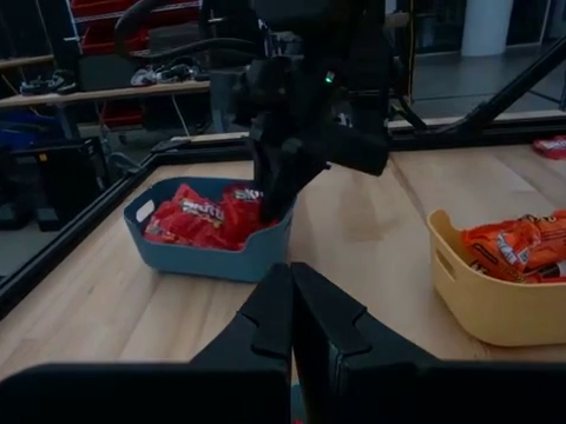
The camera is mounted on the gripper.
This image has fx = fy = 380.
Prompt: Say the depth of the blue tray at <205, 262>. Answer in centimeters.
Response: About 33.5 centimeters

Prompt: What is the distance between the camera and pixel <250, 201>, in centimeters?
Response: About 35.2 centimeters

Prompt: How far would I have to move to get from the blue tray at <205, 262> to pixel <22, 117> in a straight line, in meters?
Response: About 3.303 meters

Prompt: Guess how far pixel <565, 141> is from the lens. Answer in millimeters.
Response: About 567 millimeters

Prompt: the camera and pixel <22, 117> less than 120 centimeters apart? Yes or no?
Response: No

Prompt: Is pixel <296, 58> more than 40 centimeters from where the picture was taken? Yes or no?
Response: No

